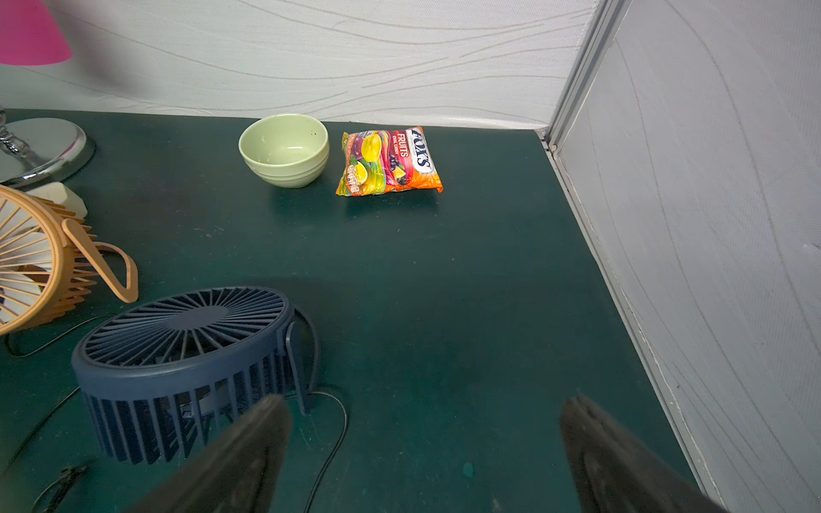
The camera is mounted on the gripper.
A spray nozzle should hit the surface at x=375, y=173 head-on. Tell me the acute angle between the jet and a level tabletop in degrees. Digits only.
63
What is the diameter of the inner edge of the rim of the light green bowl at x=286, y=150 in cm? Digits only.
10.7
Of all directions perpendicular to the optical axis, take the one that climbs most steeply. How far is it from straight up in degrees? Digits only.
54
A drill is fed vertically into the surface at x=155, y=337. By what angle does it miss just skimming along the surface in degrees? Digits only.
54
